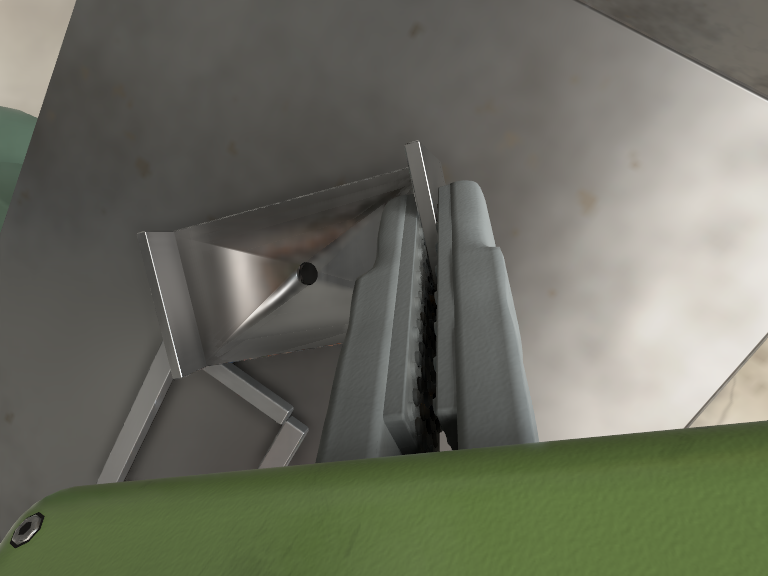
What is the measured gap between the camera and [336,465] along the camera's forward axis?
0.054 metres

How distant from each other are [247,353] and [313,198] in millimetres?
59

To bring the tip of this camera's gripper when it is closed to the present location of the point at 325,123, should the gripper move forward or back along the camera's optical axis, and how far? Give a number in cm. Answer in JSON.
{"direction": "forward", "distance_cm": 3.2}

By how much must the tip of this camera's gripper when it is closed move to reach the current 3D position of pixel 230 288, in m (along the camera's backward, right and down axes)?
(-0.020, -0.070, 0.030)

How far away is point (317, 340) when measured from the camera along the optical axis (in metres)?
0.156

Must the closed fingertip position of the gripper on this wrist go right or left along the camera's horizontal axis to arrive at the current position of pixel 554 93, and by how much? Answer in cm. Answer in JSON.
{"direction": "right", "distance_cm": 3.9}

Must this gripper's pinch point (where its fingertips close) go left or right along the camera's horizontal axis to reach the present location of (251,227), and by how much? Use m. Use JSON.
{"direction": "left", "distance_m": 0.061}

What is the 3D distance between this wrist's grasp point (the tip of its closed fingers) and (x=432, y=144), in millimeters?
32

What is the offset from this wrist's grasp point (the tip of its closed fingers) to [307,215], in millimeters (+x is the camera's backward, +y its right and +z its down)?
(-10, -42, 6)

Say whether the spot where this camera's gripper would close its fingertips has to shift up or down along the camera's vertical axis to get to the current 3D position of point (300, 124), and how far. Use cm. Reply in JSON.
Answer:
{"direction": "up", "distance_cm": 3.2}

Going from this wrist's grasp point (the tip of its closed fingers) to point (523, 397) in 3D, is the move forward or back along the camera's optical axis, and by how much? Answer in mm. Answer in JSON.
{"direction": "back", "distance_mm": 77}

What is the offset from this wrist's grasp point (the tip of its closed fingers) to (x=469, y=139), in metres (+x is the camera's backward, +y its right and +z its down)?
(-0.021, 0.013, -0.022)

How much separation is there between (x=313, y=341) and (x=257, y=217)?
0.046 meters

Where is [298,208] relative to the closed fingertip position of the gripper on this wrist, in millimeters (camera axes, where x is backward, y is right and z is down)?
(-10, -45, 4)

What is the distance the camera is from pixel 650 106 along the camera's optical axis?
14.8cm

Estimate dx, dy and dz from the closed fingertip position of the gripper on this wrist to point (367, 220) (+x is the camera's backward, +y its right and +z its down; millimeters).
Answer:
(-5, -22, 8)

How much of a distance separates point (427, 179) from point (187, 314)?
0.333 ft

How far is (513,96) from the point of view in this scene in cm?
15.7

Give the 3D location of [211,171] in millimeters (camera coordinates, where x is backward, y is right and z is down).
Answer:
(-189, -70, -47)

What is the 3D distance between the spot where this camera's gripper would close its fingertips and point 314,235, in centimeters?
4.3
